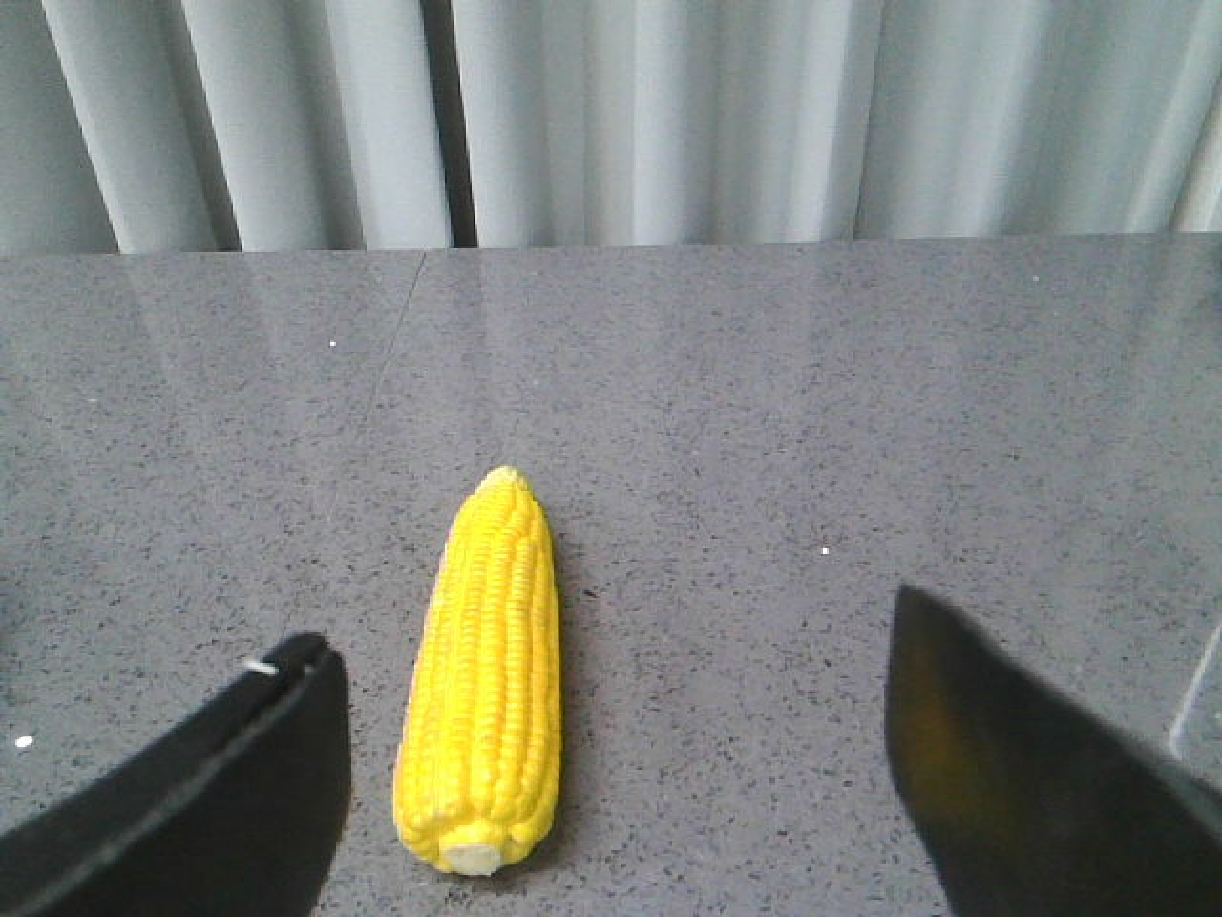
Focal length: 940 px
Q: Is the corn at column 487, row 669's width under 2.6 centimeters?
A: no
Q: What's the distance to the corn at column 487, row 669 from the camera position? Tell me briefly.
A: In camera coordinates, the corn at column 487, row 669 has a depth of 303 millimeters.
